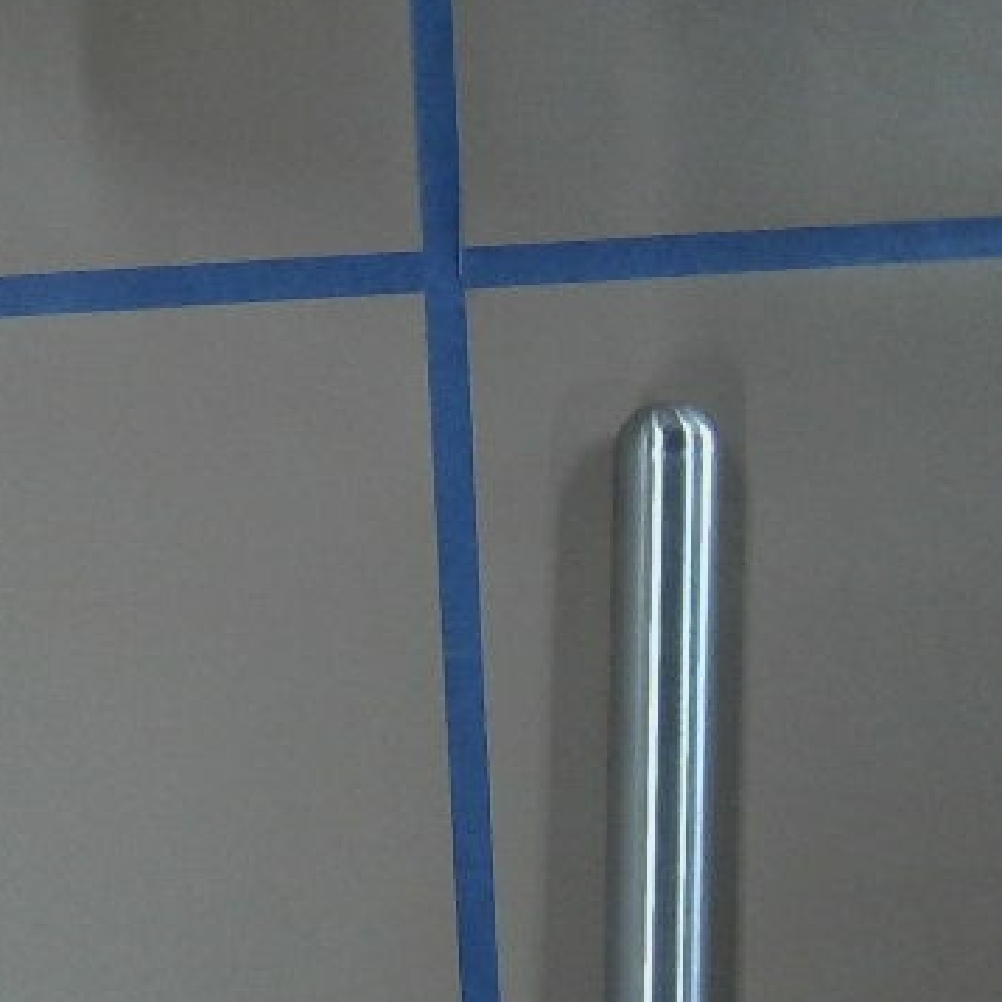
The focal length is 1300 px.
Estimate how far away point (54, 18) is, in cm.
30.9
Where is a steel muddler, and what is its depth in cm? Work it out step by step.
Position in the image: (661, 855)
Edges: (611, 846), (715, 846)
Size in the image = 715 - 611 = 104 px
Real size ≈ 2.5 cm
Distance = focal length × real size / size in the image = 1300 × 2.5 / 104 = 31.2 cm
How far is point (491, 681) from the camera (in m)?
0.325
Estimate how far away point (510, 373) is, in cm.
31.7
